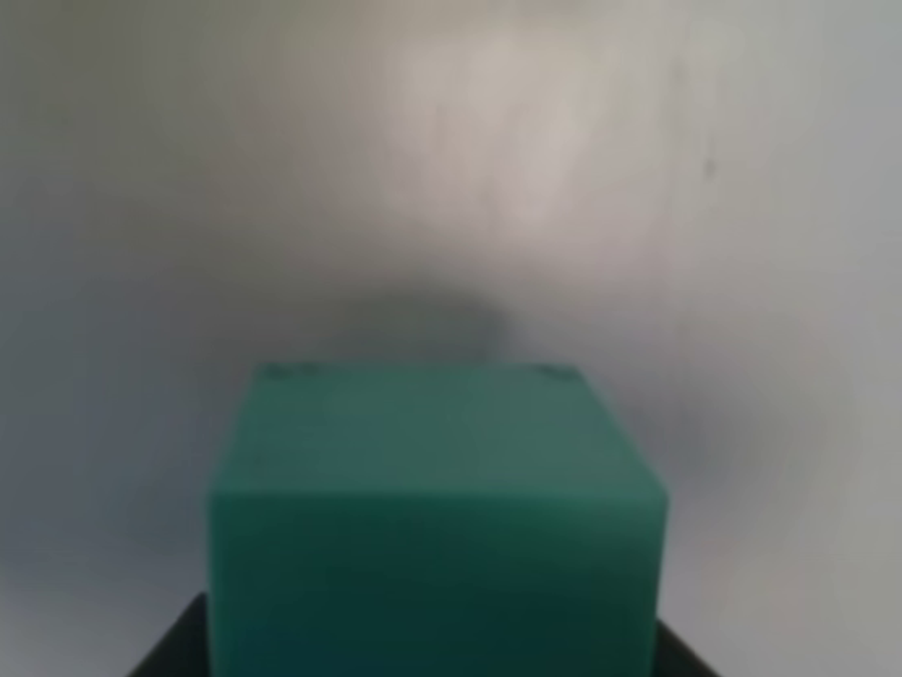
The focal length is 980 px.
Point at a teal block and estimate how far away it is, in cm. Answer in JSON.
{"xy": [439, 535], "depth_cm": 8.4}
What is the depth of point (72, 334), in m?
0.14
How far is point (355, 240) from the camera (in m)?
0.14
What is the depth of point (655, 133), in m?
0.13
